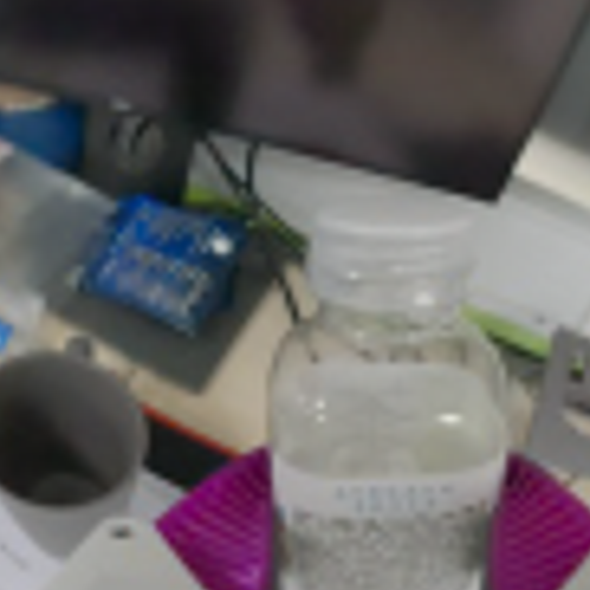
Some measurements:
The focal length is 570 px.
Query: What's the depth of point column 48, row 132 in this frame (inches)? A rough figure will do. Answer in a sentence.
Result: Measured from the camera, point column 48, row 132 is 18 in away.
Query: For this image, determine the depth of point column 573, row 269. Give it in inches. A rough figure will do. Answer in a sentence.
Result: The photo places point column 573, row 269 at a depth of 18 in.
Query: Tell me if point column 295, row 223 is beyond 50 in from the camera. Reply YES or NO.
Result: NO
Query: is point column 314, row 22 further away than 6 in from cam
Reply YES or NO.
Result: YES
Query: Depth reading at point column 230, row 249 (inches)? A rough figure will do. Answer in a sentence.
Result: In this image, the depth of point column 230, row 249 is roughly 17 in.
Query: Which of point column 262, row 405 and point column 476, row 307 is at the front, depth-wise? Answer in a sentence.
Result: Looking at point column 262, row 405 and point column 476, row 307, what sits nearer the lens is point column 262, row 405.
